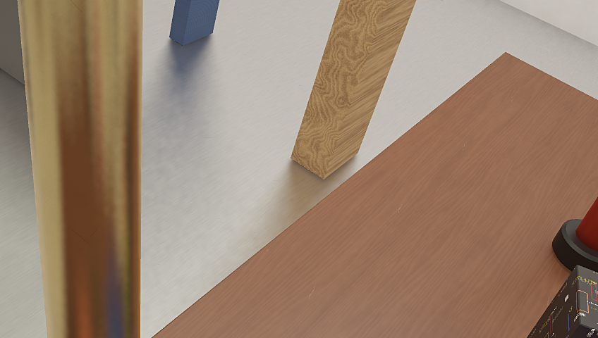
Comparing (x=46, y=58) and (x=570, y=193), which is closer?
(x=46, y=58)

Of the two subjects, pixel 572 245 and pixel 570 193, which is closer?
pixel 572 245

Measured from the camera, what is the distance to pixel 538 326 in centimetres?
65.8

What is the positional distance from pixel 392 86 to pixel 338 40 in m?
0.739

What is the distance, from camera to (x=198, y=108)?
2151mm

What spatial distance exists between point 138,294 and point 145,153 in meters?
1.550

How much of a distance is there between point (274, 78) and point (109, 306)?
79.53 inches

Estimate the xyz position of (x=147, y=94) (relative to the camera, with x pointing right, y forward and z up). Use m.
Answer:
(-0.431, 2.141, 0.214)

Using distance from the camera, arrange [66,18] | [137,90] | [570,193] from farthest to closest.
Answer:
[570,193] > [137,90] > [66,18]

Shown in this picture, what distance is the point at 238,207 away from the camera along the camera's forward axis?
6.111 ft

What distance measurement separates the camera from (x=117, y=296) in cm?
39.5

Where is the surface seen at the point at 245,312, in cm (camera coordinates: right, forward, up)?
(-5.4, 76.2, -14.5)

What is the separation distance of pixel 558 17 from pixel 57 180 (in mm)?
3289

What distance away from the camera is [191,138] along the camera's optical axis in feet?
6.667

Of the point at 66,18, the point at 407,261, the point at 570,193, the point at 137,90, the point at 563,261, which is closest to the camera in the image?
the point at 66,18

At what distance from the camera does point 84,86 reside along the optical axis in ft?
1.049

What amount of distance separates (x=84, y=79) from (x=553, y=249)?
78.4 cm

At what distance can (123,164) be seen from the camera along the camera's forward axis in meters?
0.353

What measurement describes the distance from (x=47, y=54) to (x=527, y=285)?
0.728m

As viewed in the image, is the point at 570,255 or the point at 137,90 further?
the point at 570,255

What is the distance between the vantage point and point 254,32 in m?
2.583

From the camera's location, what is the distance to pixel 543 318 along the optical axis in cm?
65.3

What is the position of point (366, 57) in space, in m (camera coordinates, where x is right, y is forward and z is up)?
(0.162, 1.804, 0.268)
